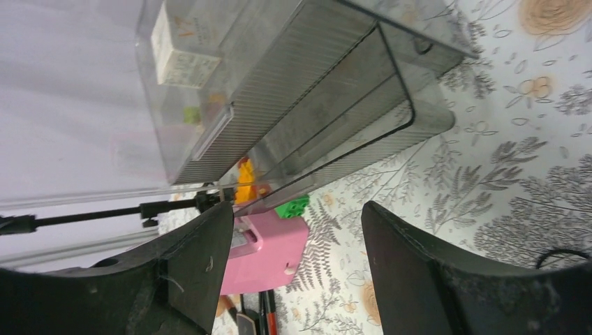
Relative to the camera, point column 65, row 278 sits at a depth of 4 centimeters.
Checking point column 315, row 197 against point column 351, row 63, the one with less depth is point column 351, row 63.
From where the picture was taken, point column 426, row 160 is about 26 centimeters away.
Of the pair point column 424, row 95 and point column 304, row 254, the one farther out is point column 304, row 254.
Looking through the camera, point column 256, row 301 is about 50 centimeters away.
